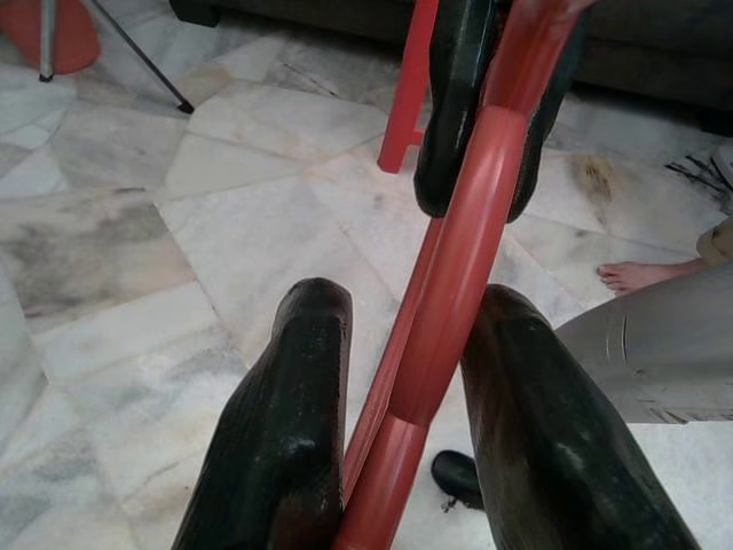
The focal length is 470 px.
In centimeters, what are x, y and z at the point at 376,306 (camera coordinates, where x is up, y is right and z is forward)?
(-6.1, 0.5, 94.2)

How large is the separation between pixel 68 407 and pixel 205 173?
0.570 meters

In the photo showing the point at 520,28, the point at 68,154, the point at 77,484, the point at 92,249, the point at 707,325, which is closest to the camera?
the point at 520,28

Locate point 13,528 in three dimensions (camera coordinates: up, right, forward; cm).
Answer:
(-38.7, -55.4, 70.9)

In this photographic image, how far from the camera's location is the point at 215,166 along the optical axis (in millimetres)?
1104

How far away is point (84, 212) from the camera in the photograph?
3.337 feet

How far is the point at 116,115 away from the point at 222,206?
43.2 cm

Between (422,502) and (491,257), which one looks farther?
(422,502)

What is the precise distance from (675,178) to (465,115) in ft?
4.430

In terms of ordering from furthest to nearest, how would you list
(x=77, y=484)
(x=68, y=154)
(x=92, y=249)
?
(x=68, y=154) → (x=92, y=249) → (x=77, y=484)

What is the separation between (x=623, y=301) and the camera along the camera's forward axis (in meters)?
0.319

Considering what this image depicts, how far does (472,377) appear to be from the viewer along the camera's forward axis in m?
0.078

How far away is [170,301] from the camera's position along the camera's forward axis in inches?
36.15

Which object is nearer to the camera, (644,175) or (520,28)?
(520,28)

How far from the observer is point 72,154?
110.1 centimetres

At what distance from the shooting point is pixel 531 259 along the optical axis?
102.4 cm

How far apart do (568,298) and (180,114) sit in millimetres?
1050

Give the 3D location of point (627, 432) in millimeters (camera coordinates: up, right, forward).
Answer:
(-21, 34, 61)

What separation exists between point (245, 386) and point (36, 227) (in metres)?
1.173

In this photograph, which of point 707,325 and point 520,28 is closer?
point 520,28

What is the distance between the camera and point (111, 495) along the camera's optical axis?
0.738 metres

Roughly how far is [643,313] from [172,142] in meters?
1.134

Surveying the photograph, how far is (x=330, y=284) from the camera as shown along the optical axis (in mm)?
82
